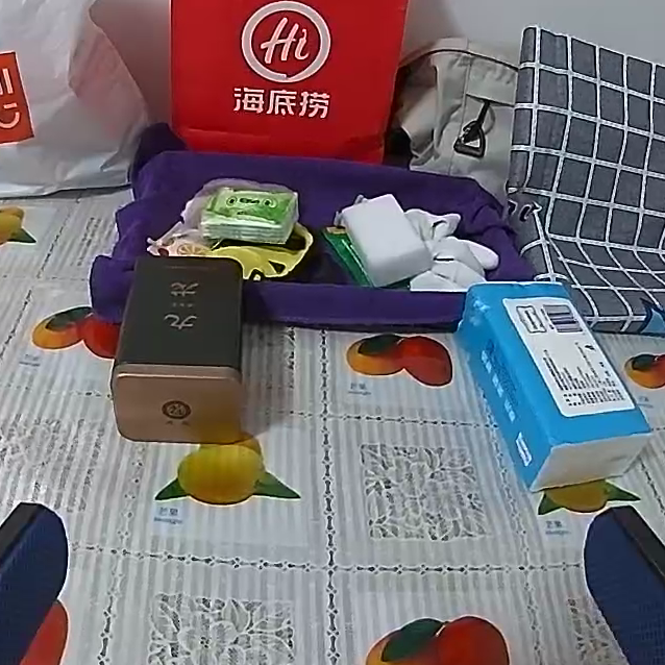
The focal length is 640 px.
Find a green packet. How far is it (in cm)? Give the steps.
Location: (247, 213)
Endpoints: (201, 213), (296, 218)
Size in pixels = √((296 − 201)² + (218 − 213)²) = 95 px
Actual size ≈ 8.0 cm
Depth = focal length × actual size ÷ size in pixels = 640 × 8.0 ÷ 95 = 53.9 cm
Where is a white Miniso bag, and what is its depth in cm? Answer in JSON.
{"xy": [2, 43], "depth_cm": 45.6}
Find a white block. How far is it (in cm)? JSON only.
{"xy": [384, 236], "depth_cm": 53.5}
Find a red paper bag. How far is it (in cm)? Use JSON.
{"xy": [289, 32], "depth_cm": 56.8}
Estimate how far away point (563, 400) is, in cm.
40.4
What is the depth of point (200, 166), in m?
0.62
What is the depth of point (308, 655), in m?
0.32
